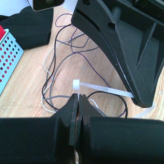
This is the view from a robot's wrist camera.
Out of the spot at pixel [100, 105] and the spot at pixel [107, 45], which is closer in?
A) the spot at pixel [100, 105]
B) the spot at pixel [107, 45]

B

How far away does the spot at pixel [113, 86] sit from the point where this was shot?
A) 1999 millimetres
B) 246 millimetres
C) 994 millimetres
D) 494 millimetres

B

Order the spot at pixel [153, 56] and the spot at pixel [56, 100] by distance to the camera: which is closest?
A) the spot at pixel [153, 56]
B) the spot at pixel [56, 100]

A

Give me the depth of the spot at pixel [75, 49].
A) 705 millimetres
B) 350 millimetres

B

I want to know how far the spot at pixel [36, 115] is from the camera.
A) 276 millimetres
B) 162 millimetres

A

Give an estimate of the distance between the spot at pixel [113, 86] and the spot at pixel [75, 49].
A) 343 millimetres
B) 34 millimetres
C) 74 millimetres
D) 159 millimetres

D

